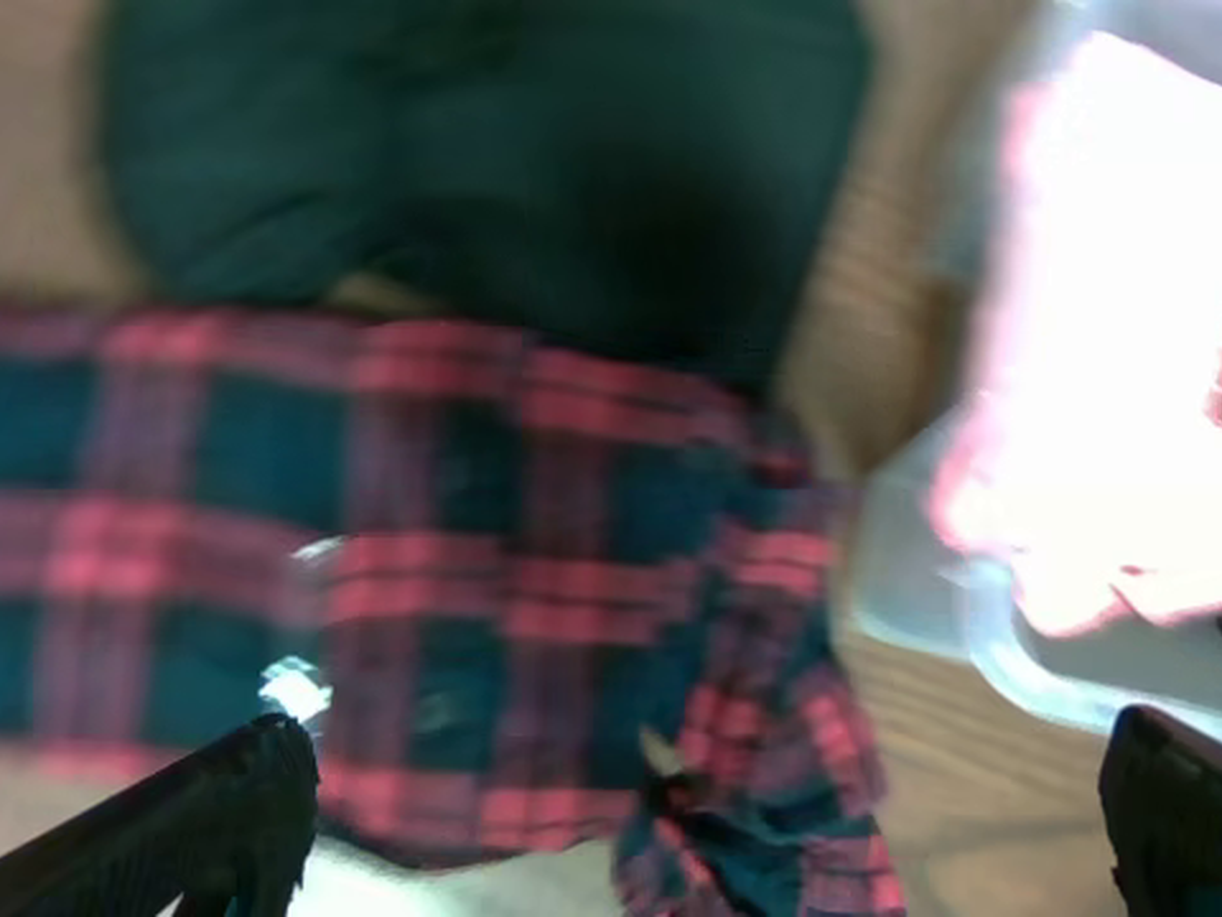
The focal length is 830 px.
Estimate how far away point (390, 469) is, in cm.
27.0
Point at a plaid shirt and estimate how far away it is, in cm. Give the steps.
Position in the image: (574, 602)
Endpoints: (374, 849), (401, 322)
Apparent size = sqrt((401 - 374)^2 + (849 - 322)^2) = 528 px
Real size ≈ 17.1 cm
Distance = focal length * real size / apparent size = 830 * 17.1 / 528 = 26.9 cm
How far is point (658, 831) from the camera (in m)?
0.287
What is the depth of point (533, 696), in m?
0.273
